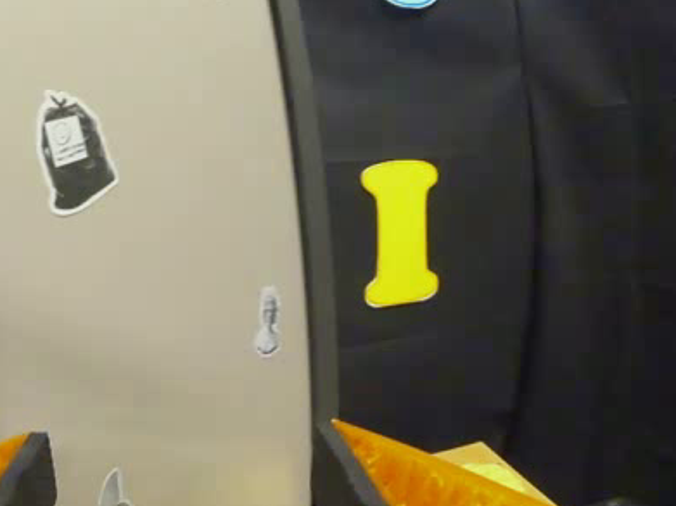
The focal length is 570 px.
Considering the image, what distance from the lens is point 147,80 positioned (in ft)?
0.936

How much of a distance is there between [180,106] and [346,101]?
795 mm

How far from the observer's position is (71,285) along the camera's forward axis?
23.8 centimetres

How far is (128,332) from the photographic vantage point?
274 mm

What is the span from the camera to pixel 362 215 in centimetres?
112.2

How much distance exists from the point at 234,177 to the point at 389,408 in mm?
1031

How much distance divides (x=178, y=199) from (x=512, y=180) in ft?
3.519

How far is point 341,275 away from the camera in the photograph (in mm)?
1131

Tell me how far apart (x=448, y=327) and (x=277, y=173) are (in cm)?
94.7

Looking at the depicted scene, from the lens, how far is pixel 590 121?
3.496 ft

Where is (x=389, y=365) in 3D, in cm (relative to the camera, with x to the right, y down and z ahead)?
(12.7, 28.5, 122.9)

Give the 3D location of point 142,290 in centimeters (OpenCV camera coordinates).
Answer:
(-10.4, 2.5, 28.3)

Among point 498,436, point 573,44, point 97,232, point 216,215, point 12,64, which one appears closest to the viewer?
point 12,64

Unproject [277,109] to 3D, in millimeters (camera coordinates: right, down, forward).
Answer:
(-44, -125, 413)

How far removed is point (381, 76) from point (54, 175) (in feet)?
3.149

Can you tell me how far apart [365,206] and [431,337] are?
38.9 centimetres

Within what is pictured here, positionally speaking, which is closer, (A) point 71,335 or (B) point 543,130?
(A) point 71,335

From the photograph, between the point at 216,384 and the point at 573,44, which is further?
the point at 573,44

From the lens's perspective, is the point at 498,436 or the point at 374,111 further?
the point at 498,436

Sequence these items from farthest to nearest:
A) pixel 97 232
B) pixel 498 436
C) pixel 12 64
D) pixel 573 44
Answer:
pixel 498 436, pixel 573 44, pixel 97 232, pixel 12 64

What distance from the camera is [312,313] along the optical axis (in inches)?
18.03

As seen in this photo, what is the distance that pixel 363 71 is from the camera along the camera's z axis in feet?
3.499

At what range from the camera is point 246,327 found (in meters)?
0.383
